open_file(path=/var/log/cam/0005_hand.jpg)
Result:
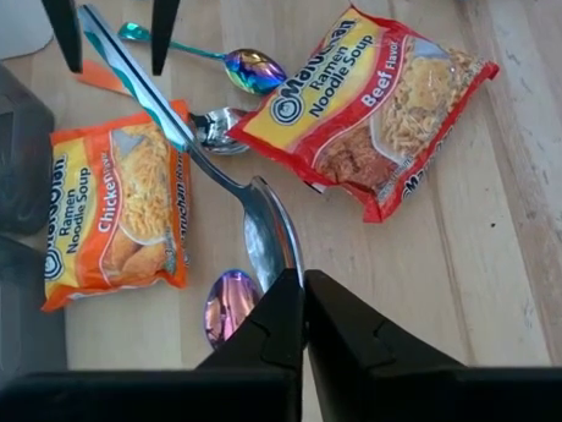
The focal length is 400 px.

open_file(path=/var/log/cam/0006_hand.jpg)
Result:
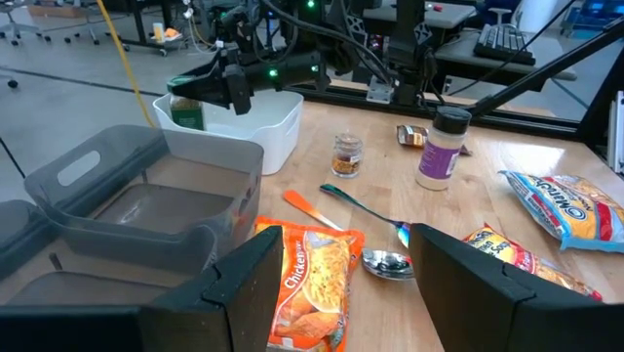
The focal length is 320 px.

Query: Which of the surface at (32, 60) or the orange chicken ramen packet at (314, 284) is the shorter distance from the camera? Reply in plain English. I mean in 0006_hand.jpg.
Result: The orange chicken ramen packet at (314, 284) is in front.
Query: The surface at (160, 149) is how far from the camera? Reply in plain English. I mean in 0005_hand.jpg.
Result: Depth: 28.4 cm.
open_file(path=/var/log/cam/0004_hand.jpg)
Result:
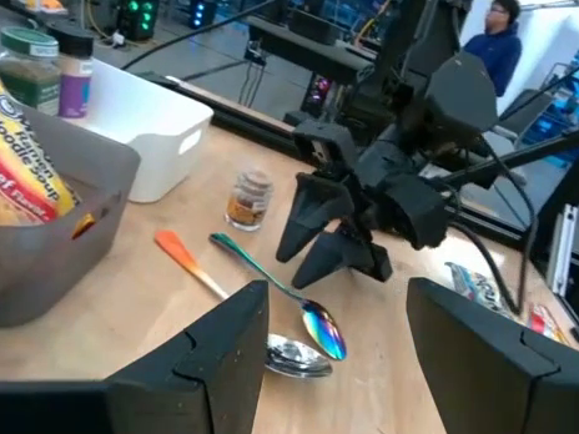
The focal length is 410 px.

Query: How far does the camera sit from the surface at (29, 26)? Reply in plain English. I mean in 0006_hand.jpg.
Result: Approximately 389.1 cm.
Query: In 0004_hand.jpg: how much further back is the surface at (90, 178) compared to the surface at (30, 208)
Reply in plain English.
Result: 5.6 cm more distance.
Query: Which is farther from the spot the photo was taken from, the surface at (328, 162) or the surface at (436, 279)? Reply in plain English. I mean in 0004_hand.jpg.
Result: the surface at (436, 279)
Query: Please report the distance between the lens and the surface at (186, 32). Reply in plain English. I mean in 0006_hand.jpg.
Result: It's about 413.4 cm away.
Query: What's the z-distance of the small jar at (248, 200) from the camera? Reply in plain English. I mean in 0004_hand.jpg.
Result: The camera is 41.5 cm from the small jar at (248, 200).
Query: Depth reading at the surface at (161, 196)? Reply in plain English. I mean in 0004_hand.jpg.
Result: I'd estimate 42.4 cm.
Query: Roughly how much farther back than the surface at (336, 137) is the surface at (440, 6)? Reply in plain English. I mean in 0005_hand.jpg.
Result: The surface at (440, 6) sits 6.1 cm further back.
